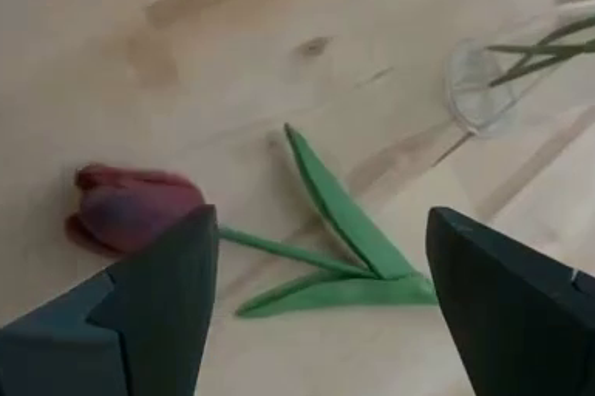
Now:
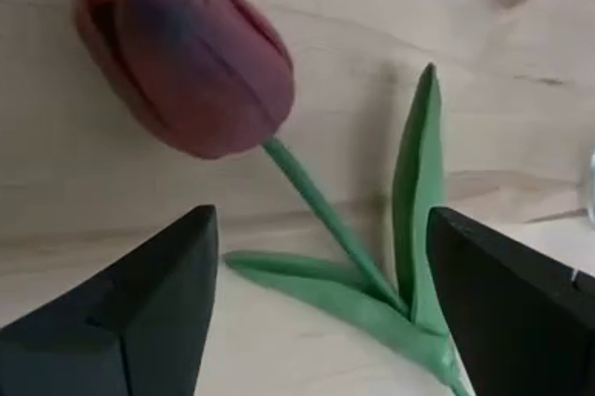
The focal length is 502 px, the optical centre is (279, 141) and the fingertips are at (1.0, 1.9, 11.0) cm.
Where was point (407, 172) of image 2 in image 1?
[316, 198]
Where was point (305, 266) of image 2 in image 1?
[289, 287]
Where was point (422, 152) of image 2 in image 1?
[316, 183]
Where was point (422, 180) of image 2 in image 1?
[328, 199]
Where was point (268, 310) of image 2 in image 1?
[283, 329]
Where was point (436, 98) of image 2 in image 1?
[301, 140]
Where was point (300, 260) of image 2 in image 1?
[284, 286]
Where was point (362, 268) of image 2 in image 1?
[329, 268]
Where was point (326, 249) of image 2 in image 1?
[298, 269]
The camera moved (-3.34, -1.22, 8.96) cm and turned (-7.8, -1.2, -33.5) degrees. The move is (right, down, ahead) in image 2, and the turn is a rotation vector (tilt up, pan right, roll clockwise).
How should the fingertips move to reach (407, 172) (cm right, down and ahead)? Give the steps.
In image 1: (316, 198)
Lens distortion: small
With the camera's turn undone = (316, 198) rotated by (7.8, 1.2, 33.5) degrees = (308, 147)
Shift in x = 308 − 407 = -99 px
Pixels from centre = 308 − 279 = 29 px
Depth = (focal length × move right − pixels from centre × move ahead) ÷ shift = (502 × (-3.34) − 29 × 8.96) ÷ (-99) = (-1676.68 − 259.84) ÷ (-99) = -1936.52 ÷ (-99) = 19.6 cm
Right of the camera = (x − centre x) × depth ÷ focal length = (407 − 279) × 19.6 ÷ 502 = 5.0 cm
Down from the camera = (y − centre y) × depth ÷ focal length = (172 − 141) × 19.6 ÷ 502 = 1.2 cm
From the fingertips = (right, down, depth) − fingertips = (5.0, 1.2, 19.6) − (1.0, 1.9, 11.0) = (4.0, -0.7, 8.6) cm
Between the fingers? no
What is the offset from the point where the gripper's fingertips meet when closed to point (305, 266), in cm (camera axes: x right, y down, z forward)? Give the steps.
In image 1: (289, 287)
Lens distortion: small
With the camera's turn undone = (289, 287) rotated by (7.8, 1.2, 33.5) degrees = (238, 204)
Shift in x = 238 − 305 = -67 px
Pixels from centre = 238 − 279 = -41 px
Depth = (focal length × move right − pixels from centre × move ahead) ÷ shift = (502 × (-3.34) − (-41) × 8.96) ÷ (-67) = (-1676.68 − (-367.36)) ÷ (-67) = -1309.32 ÷ (-67) = 19.5 cm
Right of the camera = (x − centre x) × depth ÷ focal length = (305 − 279) × 19.5 ÷ 502 = 1.0 cm
Down from the camera = (y − centre y) × depth ÷ focal length = (266 − 141) × 19.5 ÷ 502 = 4.9 cm
From the fingertips = (right, down, depth) − fingertips = (1.0, 4.9, 19.5) − (1.0, 1.9, 11.0) = (0.0, 3.0, 8.5) cm
Between the fingers? no
